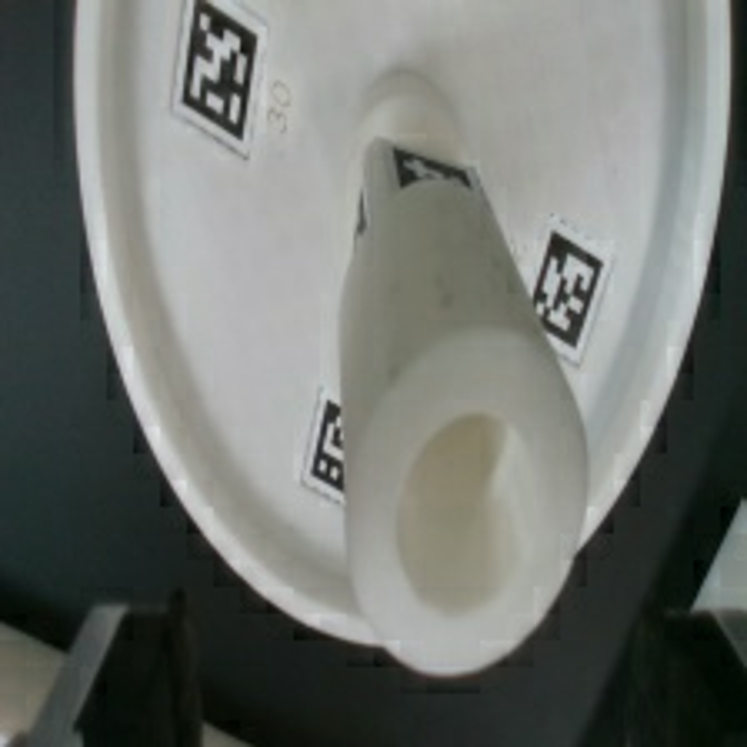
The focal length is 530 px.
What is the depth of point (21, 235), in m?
0.188
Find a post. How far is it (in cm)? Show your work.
Pixel: (451, 368)
Opposite edges: (345, 408), (571, 399)
Size in pixels = √((571 - 345)² + (408 - 399)²) = 226 px
Physical size ≈ 3.9 cm
Distance = focal length × physical size / size in pixels = 530 × 3.9 / 226 = 9.1 cm
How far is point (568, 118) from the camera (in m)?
0.177
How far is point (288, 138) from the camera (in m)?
0.177
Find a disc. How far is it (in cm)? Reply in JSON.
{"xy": [201, 301], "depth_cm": 18.9}
